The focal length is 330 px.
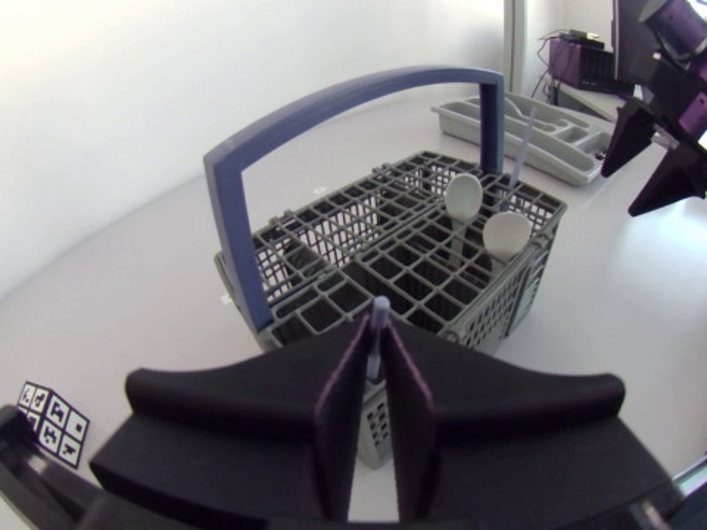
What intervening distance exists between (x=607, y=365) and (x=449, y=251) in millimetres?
201

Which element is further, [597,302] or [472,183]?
[597,302]

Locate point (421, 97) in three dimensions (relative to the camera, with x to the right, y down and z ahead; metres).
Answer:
(0.214, -0.530, 0.950)

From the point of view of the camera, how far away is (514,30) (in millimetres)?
730

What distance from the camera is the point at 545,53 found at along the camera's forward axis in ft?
3.865

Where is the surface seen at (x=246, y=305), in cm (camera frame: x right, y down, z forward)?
(-4.9, 1.9, 14.7)

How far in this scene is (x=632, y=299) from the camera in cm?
26.9

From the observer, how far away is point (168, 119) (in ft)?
1.756

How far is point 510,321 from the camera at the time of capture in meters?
0.248

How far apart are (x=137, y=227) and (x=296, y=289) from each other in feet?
1.612

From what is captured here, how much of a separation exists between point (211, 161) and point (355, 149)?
548 millimetres

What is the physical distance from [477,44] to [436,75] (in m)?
1.180

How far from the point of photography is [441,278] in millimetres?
181

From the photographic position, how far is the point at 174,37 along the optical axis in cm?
45.3

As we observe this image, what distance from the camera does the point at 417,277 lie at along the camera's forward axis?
0.577ft

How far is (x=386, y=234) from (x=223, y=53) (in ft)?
1.936

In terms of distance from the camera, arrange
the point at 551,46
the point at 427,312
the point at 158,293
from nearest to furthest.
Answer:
the point at 427,312
the point at 158,293
the point at 551,46

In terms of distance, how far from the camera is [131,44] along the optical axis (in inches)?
15.99

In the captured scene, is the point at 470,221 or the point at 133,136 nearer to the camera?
the point at 470,221

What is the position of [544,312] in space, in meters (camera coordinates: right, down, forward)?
(0.183, 0.050, 0.284)

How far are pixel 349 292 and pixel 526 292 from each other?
0.499 feet

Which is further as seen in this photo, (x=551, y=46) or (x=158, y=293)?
(x=551, y=46)

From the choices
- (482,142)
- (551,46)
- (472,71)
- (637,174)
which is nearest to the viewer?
(472,71)
